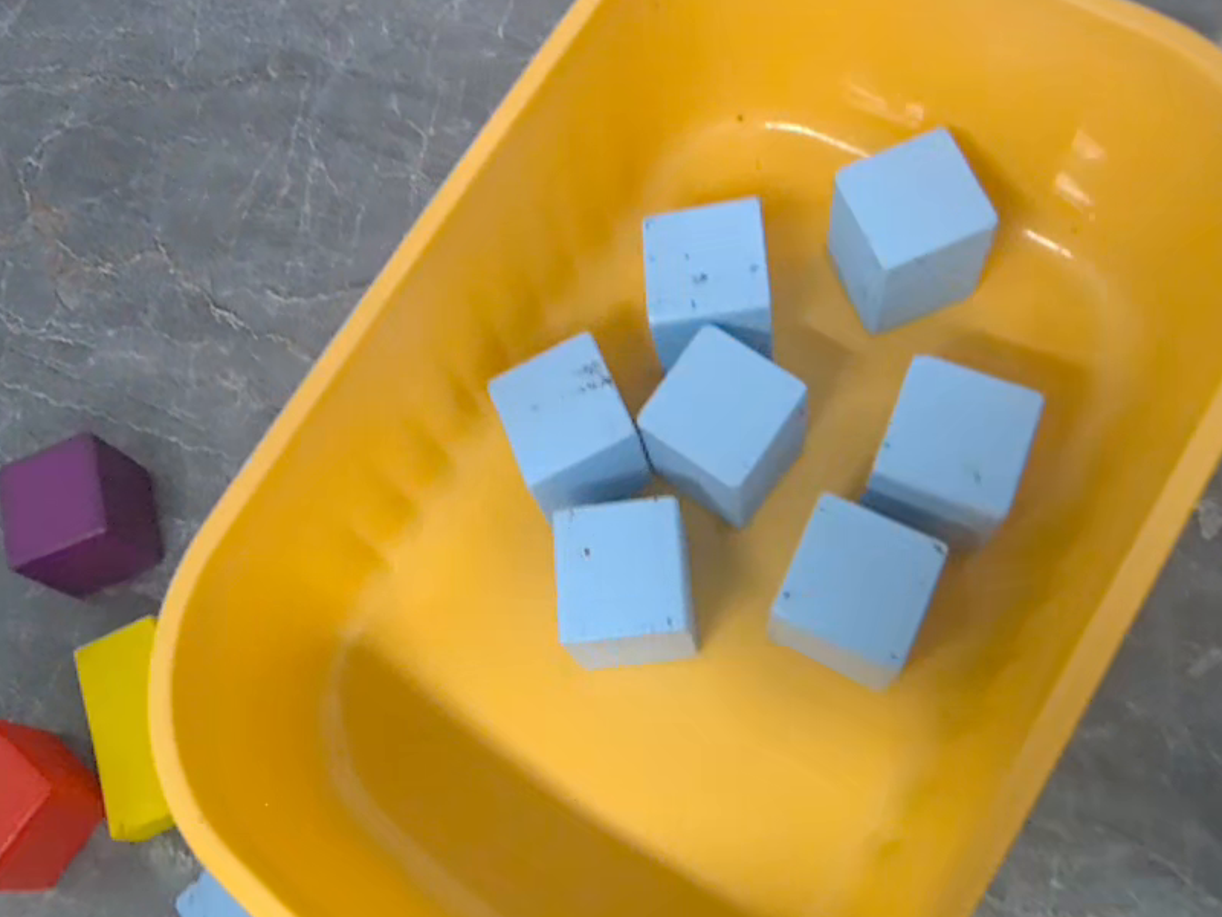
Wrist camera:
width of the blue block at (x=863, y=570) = 3 centimetres.
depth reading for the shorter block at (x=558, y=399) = 25 centimetres.
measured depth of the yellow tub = 24 centimetres.
